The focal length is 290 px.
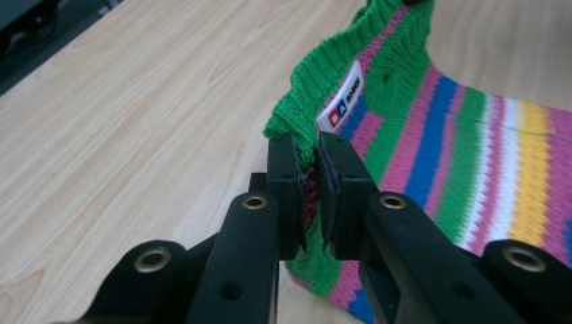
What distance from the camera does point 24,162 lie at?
0.739 ft

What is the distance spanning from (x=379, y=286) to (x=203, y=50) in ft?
0.846

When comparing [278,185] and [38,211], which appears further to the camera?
[38,211]

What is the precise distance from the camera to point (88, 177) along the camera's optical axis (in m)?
0.212

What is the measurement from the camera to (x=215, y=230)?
0.587 ft

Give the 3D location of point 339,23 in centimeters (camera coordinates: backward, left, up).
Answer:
(-26.5, -4.8, 12.6)

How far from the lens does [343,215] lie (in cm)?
7.9

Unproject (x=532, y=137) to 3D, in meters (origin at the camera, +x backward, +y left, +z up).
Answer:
(-0.177, -0.150, 0.015)

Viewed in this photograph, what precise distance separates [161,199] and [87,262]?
0.056 meters

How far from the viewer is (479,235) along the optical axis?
0.501ft

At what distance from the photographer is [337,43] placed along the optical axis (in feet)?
0.396

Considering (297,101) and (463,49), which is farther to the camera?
(463,49)

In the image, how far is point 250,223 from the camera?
0.217ft

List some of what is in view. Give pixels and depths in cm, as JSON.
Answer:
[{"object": "white label", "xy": [341, 101], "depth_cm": 13.0}]

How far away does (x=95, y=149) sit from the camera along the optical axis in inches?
8.82

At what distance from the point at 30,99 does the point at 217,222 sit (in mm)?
225

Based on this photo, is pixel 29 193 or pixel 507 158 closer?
pixel 507 158

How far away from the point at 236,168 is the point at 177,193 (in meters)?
0.043
